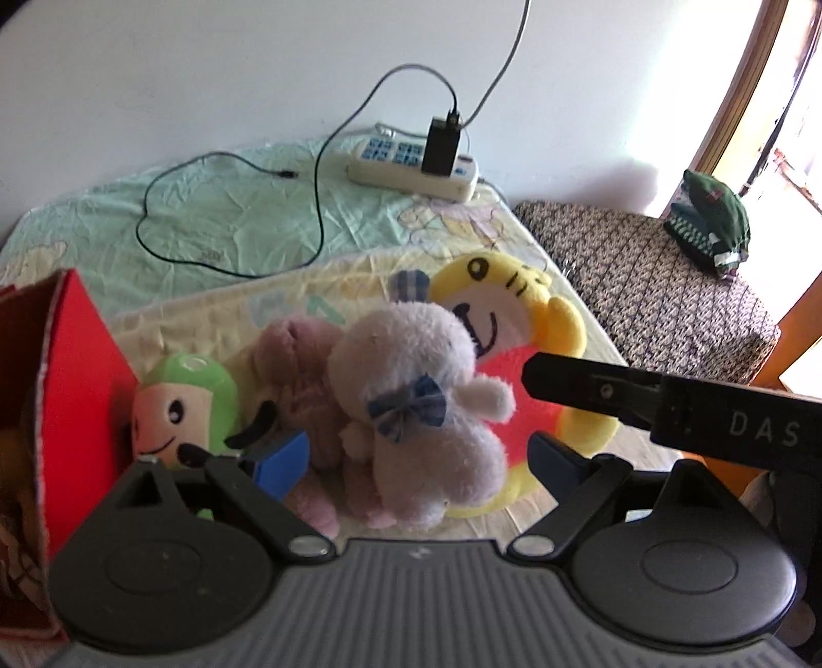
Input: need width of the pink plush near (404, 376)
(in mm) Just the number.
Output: 110
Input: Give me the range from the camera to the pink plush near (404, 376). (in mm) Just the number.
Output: 183
